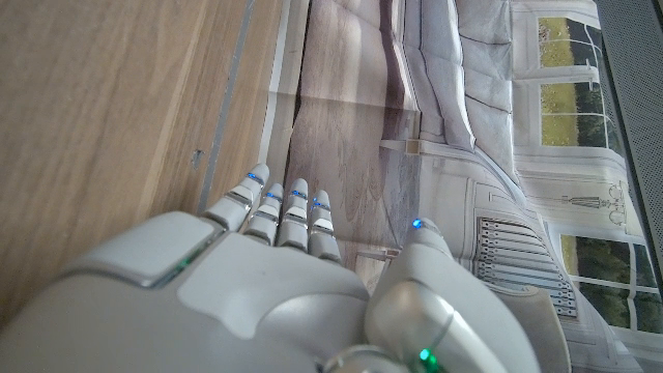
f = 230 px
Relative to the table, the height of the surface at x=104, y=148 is 0.0 centimeters.
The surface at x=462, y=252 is 37.6 centimeters above the table.
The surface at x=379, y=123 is 21.2 centimeters above the table.
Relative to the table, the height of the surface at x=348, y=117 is 15.4 centimeters.
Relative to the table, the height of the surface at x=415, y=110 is 27.6 centimeters.
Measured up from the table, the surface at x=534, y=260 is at 50.7 centimeters.
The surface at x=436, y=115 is 32.1 centimeters above the table.
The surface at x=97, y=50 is 0.0 centimeters above the table.
